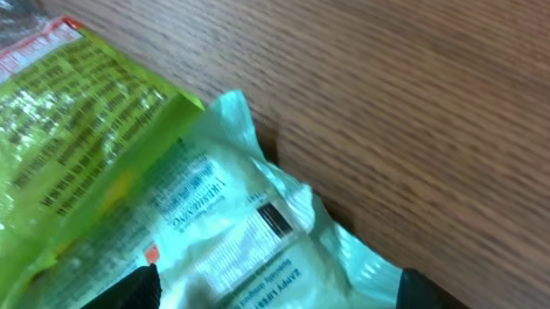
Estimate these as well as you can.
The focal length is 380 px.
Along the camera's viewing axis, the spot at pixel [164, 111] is 10.9 cm out.
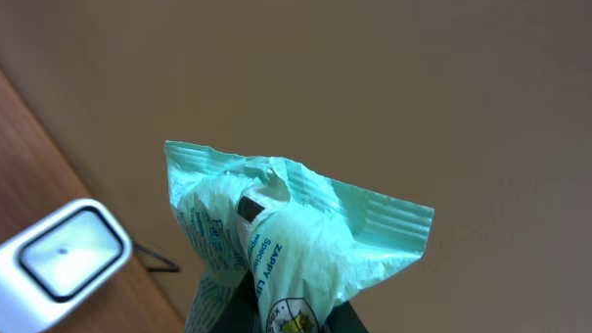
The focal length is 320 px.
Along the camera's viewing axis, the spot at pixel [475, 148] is 28.4 cm out.
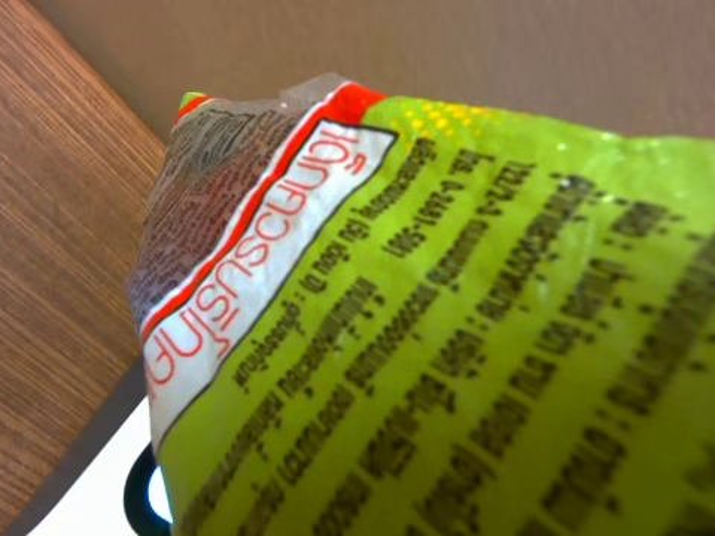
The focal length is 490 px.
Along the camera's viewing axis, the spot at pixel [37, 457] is 16.5 cm out.
